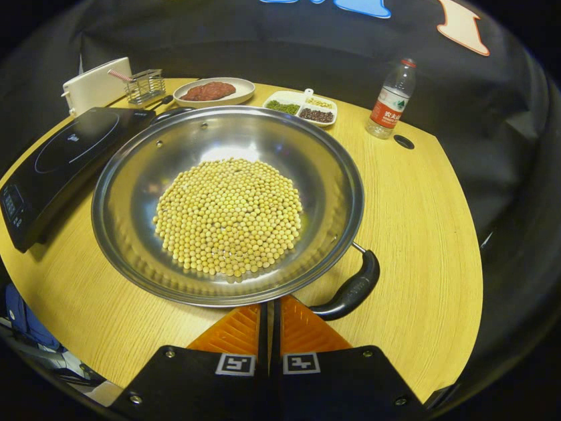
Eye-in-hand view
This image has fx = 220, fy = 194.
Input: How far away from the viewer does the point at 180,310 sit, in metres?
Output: 0.171 metres
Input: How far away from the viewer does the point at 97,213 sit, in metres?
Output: 0.141 metres
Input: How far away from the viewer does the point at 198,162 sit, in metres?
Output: 0.249 metres
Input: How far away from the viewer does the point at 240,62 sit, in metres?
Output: 0.501 metres
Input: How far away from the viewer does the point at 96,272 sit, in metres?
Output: 0.172 metres
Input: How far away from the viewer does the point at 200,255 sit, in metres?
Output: 0.188 metres
